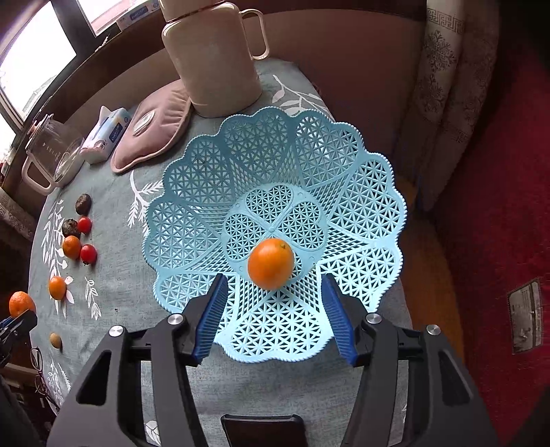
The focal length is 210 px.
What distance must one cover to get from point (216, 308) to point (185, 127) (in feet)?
0.99

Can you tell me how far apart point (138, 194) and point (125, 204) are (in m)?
0.03

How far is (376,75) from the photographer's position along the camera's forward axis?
0.49 metres

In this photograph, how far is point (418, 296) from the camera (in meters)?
0.73

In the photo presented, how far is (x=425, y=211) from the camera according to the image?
2.702 ft

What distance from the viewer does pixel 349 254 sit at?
0.559 feet

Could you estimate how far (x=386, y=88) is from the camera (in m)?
0.53

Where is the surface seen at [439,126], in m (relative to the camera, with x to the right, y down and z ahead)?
(0.577, -0.343, 0.501)

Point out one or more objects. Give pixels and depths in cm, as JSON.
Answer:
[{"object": "smaller orange", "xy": [270, 263], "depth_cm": 14.8}, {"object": "light-blue lattice basket", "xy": [344, 172], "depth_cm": 19.0}]

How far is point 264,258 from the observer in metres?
0.15

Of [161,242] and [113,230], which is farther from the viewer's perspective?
[113,230]

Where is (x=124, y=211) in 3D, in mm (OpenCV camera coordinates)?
(-220, -21, 258)

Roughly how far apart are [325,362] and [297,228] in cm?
12.5

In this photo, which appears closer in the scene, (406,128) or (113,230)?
(113,230)

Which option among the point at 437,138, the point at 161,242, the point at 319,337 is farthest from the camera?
the point at 437,138

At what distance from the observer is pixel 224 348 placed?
4.78 inches

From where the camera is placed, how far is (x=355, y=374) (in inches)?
5.25

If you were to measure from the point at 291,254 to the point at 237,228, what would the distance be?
77 millimetres
